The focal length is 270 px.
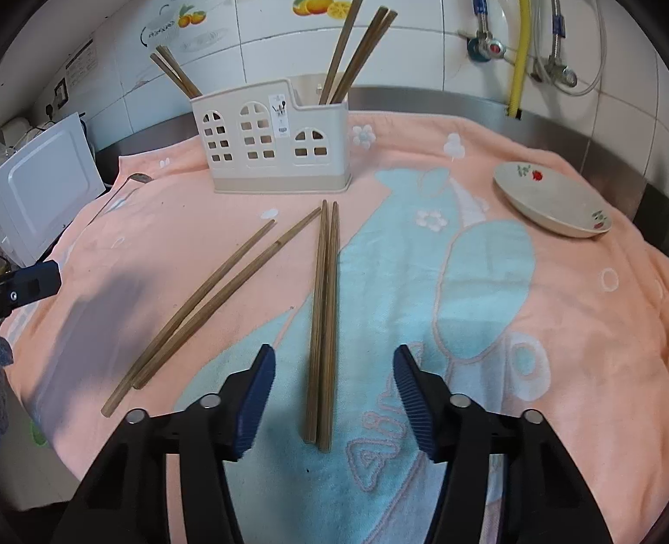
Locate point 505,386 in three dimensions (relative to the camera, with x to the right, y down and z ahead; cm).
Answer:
(10.5, 6.9, 12.7)

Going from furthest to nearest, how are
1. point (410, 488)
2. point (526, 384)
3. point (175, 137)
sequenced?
point (175, 137) > point (526, 384) > point (410, 488)

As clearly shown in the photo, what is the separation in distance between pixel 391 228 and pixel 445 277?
0.254 ft

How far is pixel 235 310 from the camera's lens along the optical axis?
7.37 inches

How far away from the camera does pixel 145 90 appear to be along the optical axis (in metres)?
0.359

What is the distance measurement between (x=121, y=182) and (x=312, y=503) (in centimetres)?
70.6

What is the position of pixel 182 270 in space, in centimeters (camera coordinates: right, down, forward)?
(-14.5, -0.2, 22.5)

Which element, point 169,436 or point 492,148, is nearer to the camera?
point 169,436

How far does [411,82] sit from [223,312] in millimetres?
414

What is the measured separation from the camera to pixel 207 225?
10.94 inches

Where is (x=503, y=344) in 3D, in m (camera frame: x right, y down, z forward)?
(0.115, 0.048, 0.149)

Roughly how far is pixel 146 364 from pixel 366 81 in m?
0.458

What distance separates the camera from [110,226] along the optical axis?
316 mm

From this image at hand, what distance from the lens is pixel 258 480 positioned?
0.336ft

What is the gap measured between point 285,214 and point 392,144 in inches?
8.76

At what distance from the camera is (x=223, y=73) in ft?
1.144

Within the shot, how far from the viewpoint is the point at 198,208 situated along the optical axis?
31.3 centimetres

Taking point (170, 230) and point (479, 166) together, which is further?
point (479, 166)

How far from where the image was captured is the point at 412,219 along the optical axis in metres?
0.258

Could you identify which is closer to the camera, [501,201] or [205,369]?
[205,369]

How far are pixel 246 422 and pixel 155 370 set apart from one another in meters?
0.128

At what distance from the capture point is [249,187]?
32.0 centimetres

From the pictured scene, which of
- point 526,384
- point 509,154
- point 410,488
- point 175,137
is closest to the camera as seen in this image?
point 410,488
